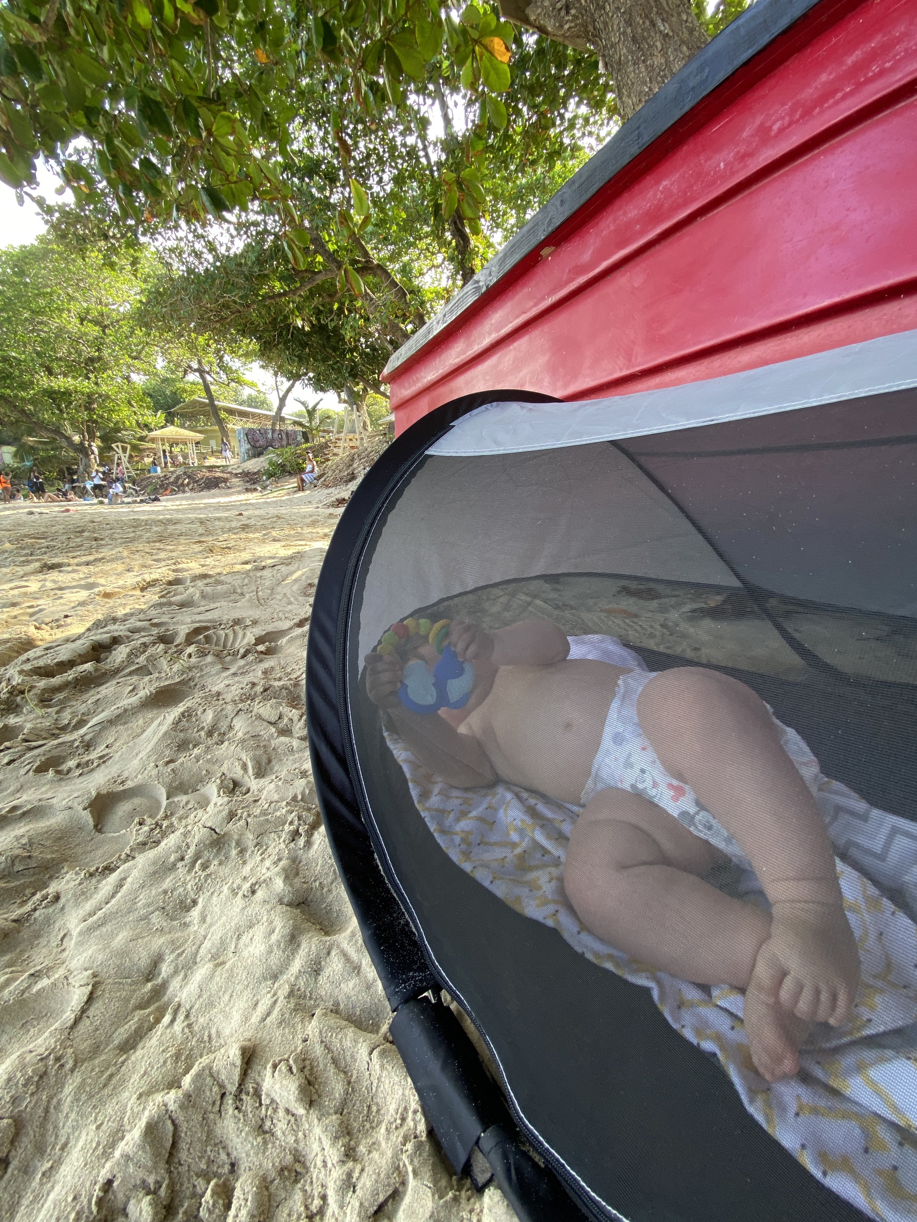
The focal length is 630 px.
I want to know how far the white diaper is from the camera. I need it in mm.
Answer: 480
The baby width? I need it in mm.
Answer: 206
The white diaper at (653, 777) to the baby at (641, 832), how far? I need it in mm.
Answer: 48
